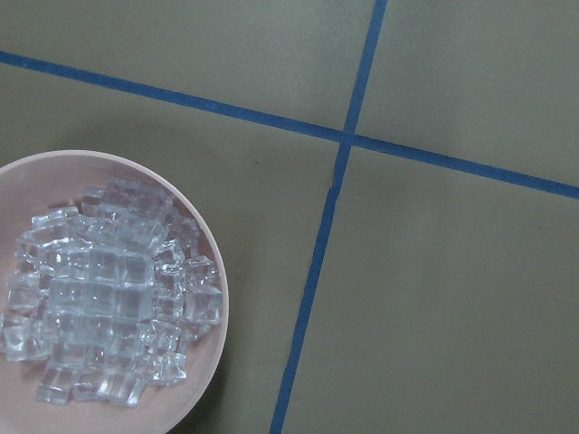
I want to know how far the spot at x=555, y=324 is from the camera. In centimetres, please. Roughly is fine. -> 36 cm
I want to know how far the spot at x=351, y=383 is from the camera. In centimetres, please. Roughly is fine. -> 36 cm
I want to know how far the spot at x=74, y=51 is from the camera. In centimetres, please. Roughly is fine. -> 37 cm
